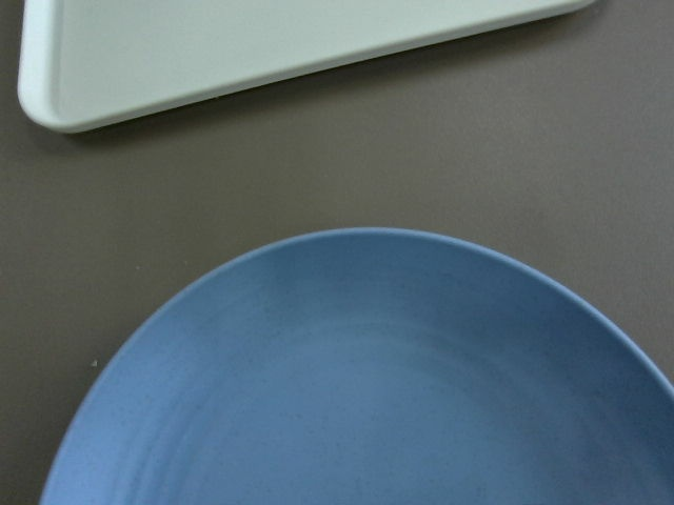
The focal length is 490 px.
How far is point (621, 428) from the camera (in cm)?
16.1
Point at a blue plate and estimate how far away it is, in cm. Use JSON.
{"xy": [365, 365], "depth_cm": 19.1}
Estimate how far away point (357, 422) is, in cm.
18.5
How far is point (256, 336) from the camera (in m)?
0.193
